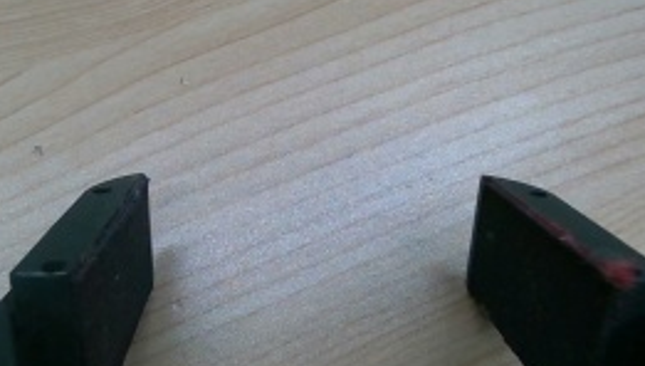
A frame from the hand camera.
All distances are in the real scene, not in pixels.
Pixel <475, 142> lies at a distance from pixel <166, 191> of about 7 cm.
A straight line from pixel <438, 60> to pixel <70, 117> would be 9 cm long.
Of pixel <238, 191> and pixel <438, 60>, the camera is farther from pixel <438, 60>.
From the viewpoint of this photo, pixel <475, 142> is 13 cm away.
